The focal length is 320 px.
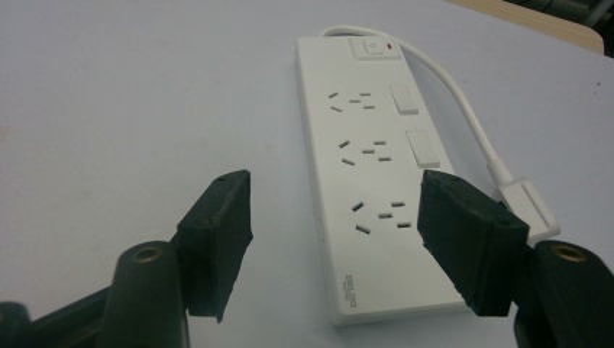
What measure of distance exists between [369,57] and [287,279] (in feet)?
0.576

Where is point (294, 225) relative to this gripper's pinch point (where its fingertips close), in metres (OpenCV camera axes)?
(-0.016, 0.023, 0.082)

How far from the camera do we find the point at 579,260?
64mm

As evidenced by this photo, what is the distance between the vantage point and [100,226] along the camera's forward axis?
0.608 feet

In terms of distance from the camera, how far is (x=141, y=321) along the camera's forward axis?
0.168 ft

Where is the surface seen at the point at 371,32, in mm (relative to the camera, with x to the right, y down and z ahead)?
(62, -133, 294)

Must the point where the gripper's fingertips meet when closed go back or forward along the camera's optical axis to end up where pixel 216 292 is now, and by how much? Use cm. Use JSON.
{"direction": "back", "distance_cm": 4.3}

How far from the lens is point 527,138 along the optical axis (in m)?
0.248

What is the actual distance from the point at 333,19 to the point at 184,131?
191mm

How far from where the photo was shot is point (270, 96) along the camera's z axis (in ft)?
0.829

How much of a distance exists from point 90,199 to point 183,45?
0.520 feet

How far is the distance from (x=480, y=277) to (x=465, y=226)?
0.039 feet

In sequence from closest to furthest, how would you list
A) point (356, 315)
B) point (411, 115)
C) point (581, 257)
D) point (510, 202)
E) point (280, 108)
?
1. point (581, 257)
2. point (356, 315)
3. point (510, 202)
4. point (411, 115)
5. point (280, 108)

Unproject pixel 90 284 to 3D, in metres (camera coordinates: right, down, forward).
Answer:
(-0.116, 0.059, 0.168)

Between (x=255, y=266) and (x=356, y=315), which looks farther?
(x=255, y=266)

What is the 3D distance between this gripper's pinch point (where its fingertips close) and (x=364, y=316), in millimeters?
71

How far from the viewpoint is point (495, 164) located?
196 mm

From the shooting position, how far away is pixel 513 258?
6.9 centimetres

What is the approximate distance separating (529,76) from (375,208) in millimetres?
227

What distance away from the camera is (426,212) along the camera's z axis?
9.4 centimetres

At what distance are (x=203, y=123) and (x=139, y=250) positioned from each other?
0.582 ft

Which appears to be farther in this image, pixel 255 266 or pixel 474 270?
pixel 255 266

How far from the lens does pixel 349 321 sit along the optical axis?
5.92 inches

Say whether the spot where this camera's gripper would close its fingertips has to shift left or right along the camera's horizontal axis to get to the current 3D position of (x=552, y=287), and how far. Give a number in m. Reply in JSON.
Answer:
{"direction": "right", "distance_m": 0.036}

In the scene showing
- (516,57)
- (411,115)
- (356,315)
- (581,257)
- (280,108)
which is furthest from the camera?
(516,57)

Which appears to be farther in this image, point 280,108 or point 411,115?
point 280,108

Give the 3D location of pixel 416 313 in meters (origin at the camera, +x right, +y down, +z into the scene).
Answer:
(0.054, 0.068, 0.154)
